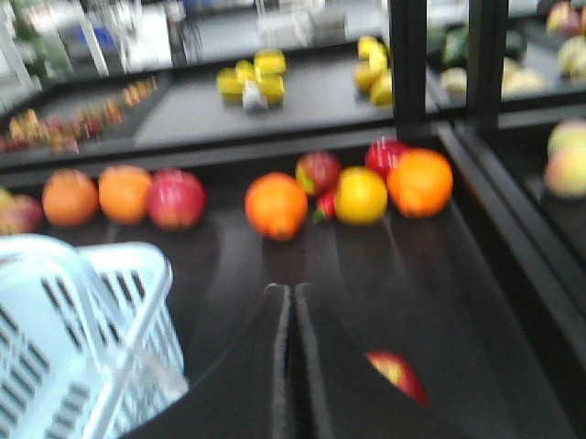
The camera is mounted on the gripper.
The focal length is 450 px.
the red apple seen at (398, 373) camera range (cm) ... 36.6
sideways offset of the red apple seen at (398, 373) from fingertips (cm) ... right: 8.3
